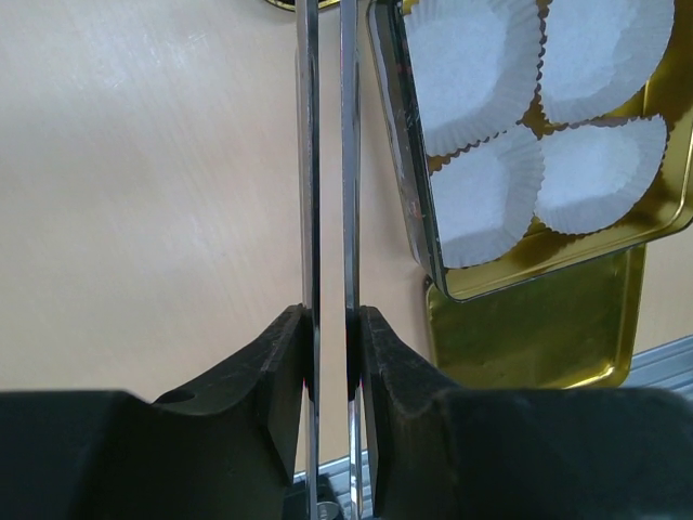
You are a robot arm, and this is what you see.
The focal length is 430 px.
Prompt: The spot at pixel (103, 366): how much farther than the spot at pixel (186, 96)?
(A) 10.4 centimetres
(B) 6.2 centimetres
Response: (B)

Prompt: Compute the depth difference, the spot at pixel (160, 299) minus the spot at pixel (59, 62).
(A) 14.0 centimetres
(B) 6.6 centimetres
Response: (B)

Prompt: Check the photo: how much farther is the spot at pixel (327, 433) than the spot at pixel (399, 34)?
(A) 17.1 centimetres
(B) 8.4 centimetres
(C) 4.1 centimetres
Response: (A)

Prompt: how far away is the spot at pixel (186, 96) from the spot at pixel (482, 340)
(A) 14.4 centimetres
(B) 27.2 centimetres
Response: (B)

